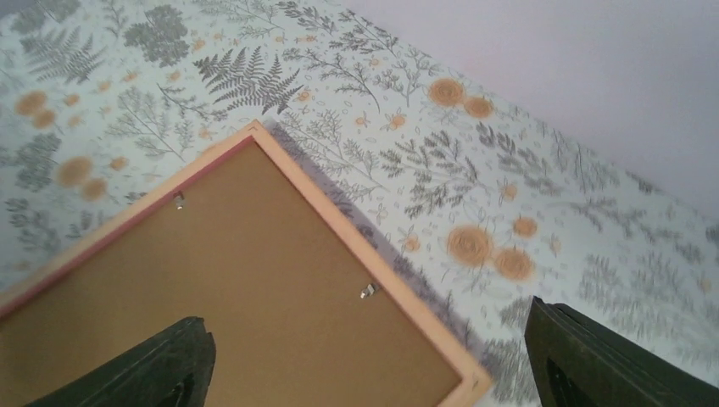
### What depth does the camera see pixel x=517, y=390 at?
280 millimeters.

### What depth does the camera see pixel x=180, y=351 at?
81 millimeters.

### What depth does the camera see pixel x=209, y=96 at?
442 millimeters.

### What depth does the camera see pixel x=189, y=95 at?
446 millimeters.

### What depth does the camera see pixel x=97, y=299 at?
336 millimeters.

